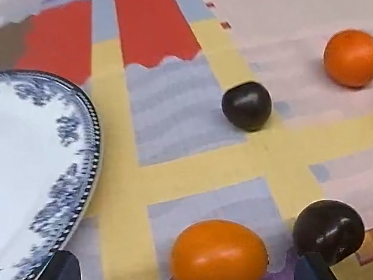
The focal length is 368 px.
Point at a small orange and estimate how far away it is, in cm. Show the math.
Position in the image: (218, 261)
Opposite edges: (168, 260), (269, 260)
Size in pixels = 269 − 168 = 101 px
True size ≈ 3.8 cm
Depth = focal length × true size / size in pixels = 368 × 3.8 / 101 = 13.8 cm
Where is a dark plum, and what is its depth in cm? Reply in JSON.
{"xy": [329, 234], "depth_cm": 13.4}
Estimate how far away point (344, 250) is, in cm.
13.6
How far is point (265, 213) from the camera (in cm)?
16.9
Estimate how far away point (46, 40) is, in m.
0.315
